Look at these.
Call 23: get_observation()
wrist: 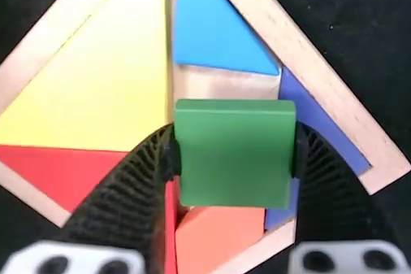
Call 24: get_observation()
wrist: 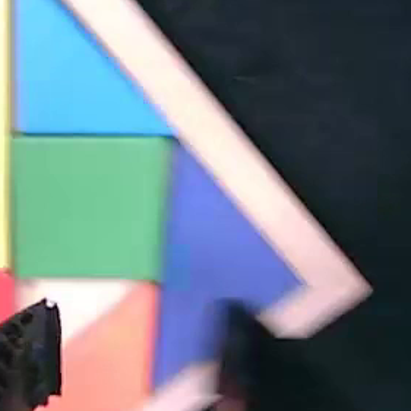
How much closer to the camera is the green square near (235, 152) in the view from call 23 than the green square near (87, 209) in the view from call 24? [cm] 3.6 centimeters
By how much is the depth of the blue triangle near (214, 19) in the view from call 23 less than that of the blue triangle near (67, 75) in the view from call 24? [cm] 3.2 centimeters
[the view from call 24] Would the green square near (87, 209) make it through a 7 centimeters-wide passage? yep
